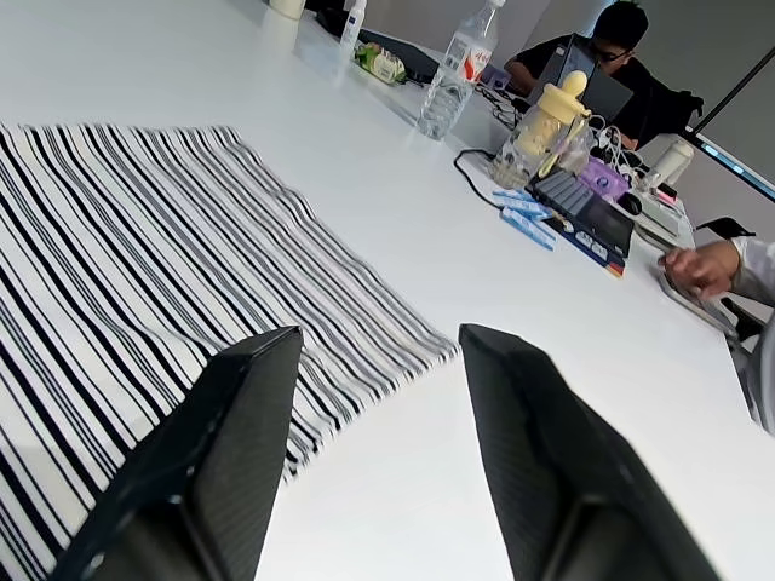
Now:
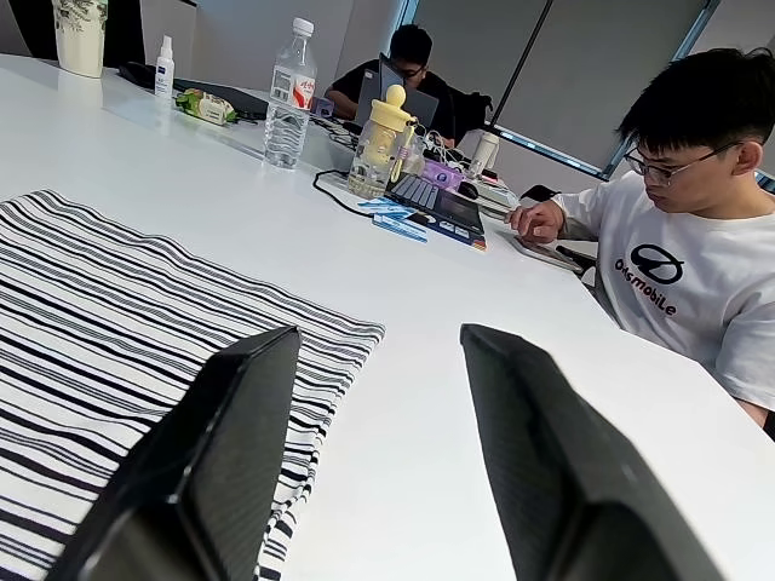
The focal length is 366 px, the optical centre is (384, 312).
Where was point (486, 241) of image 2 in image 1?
[625, 268]
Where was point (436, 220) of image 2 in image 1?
[574, 229]
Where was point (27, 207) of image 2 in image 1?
[208, 138]
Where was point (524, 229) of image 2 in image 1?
[680, 268]
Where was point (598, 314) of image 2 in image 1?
[732, 393]
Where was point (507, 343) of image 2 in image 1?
on the gripper
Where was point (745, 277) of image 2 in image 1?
out of view
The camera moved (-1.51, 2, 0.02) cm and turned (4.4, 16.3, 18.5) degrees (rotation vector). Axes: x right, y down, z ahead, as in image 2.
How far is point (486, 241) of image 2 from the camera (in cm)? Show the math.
Match in image 1: (625, 268)
Lens distortion: small
With the camera's turn undone = (625, 268) rotated by (-4.4, -16.3, -18.5) degrees = (478, 251)
Parallax in y = 251 - 241 = 10 px
Pixels from centre = 251 - 312 = -61 px
Depth = (focal length * move down - pixels from centre * move ahead) / parallax = (366 * 2 - (-61) * 0.02) / 10 = (732 - (-1.22)) / 10 = 733.22 / 10 = 73.3 cm
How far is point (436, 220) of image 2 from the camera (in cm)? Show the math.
Match in image 1: (574, 229)
Lens distortion: small
With the camera's turn undone = (574, 229) rotated by (-4.4, -16.3, -18.5) degrees = (428, 229)
Parallax in y = 229 - 220 = 9 px, too small to triangulate
Depth: about 71.4 cm
